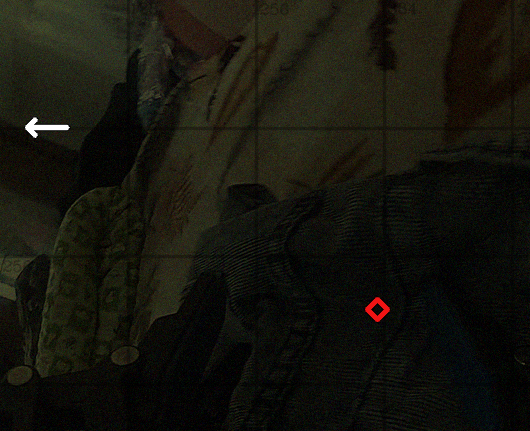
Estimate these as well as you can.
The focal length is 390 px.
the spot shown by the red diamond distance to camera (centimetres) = 13.7
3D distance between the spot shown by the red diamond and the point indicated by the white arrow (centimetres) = 149.9
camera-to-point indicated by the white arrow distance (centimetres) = 124.2
